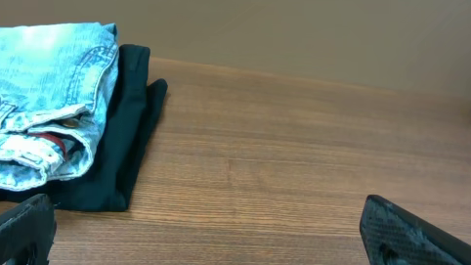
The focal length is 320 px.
How far must the fingertips go to be at the dark garment at (x=98, y=192)? No need to be exact. Spell it out. Twenty-two centimetres.
